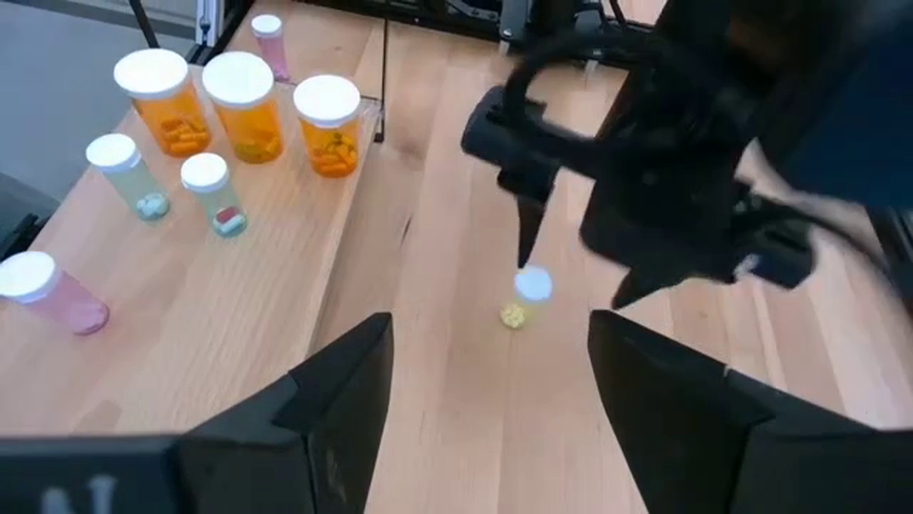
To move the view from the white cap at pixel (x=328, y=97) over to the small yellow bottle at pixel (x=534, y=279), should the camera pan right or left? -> Right.
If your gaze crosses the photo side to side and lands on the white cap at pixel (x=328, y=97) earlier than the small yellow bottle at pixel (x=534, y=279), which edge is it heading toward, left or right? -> Right.
